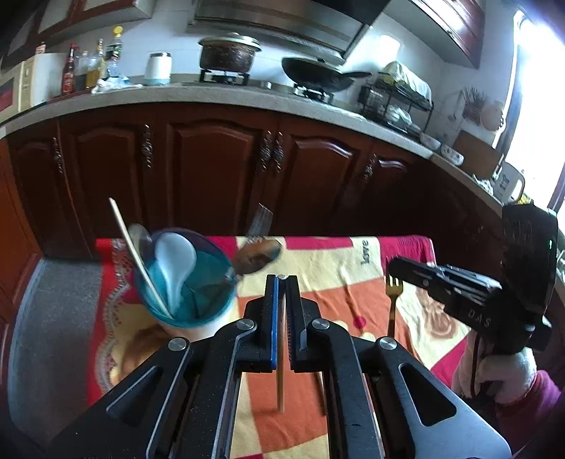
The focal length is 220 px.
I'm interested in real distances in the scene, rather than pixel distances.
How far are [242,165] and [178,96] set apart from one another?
32.3 centimetres

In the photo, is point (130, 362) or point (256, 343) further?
point (130, 362)

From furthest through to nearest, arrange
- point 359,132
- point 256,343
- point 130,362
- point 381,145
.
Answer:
1. point 381,145
2. point 359,132
3. point 130,362
4. point 256,343

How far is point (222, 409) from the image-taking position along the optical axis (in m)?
0.04

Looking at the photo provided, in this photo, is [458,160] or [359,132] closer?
[359,132]

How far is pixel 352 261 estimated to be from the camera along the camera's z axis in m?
0.47

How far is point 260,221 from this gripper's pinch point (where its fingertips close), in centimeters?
11.9

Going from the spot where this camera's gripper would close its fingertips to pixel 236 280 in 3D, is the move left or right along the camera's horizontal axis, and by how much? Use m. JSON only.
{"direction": "left", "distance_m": 0.050}

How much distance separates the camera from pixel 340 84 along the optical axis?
2.396 ft

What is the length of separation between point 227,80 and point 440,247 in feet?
3.94

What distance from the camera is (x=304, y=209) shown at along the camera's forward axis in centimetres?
91.8

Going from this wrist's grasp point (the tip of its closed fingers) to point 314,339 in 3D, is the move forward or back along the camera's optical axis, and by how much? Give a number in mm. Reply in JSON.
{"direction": "back", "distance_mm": 55}

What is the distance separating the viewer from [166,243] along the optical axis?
0.24m

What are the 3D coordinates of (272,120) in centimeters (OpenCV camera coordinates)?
(-2.4, -35.2, 63.6)

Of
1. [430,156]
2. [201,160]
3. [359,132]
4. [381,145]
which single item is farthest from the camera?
[430,156]

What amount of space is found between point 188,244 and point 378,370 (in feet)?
0.75

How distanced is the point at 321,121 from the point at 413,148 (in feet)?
1.59

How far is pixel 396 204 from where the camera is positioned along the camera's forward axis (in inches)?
40.85

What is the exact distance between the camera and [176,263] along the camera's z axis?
0.796ft

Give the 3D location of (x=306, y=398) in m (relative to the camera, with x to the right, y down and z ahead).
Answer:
(0.039, 0.244, 0.246)

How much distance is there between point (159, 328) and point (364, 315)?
0.38 m

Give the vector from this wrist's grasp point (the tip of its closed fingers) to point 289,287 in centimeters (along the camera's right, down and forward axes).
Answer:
(0.5, -0.5, -1.9)

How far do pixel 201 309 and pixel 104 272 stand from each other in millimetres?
258

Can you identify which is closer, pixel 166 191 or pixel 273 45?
pixel 166 191

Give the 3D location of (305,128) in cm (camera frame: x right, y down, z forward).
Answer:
(8.9, -34.7, 68.0)

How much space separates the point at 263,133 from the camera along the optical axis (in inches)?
26.00

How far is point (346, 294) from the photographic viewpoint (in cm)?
42.3
